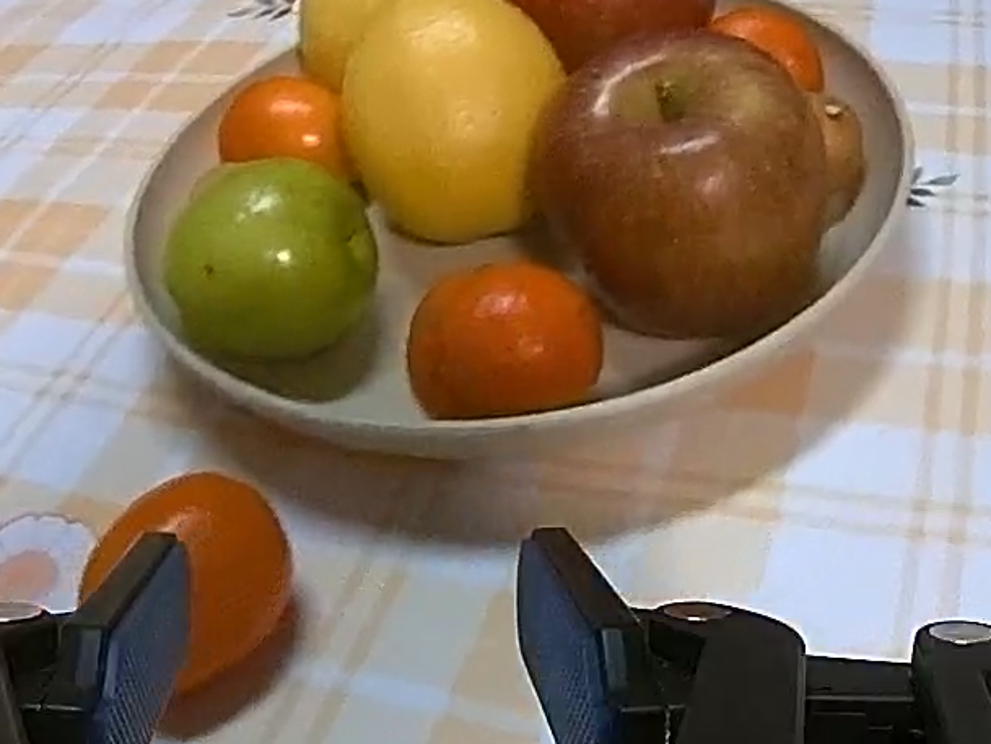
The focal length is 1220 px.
Which would survive longer if the image were gradually cropped from the right: the green fruit @ (x=269, y=246) or the orange @ (x=505, y=336)?
Answer:
the green fruit
Which way would a fan aimed from the green fruit @ (x=269, y=246) at the orange @ (x=505, y=336) push the air, right or left as seen by the camera?
Answer:
right
